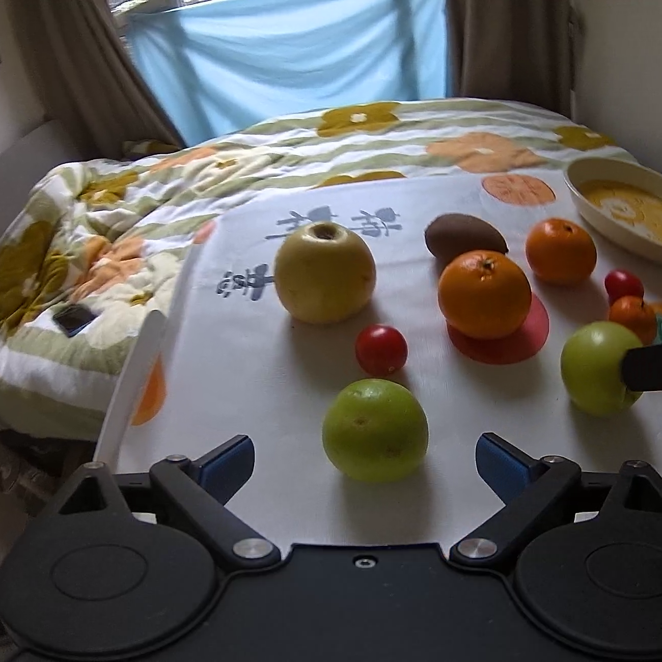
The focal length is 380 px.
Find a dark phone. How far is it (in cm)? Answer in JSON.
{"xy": [76, 315], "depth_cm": 65.3}
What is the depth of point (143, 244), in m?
0.800
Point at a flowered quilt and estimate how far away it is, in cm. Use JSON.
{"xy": [101, 235], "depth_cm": 82.5}
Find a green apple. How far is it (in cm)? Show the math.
Position in the image: (376, 426)
Endpoints: (322, 430), (428, 430)
Apparent size = 428 - 322 = 106 px
Physical size ≈ 5.1 cm
Depth = focal length · physical size / apparent size = 380 · 5.1 / 106 = 18.3 cm
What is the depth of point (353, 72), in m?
1.286
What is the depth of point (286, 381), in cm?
24.8
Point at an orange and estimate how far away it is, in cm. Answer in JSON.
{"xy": [483, 295], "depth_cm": 22.1}
